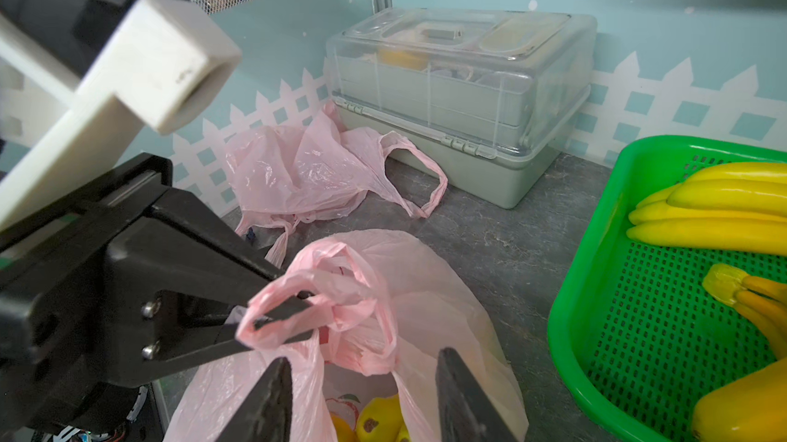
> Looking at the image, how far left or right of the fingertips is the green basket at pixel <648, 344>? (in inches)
Right 12.1 in.
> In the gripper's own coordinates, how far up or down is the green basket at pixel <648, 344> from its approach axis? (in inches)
Down 7.3 in.
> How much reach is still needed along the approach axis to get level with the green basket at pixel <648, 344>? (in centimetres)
17.5 cm.
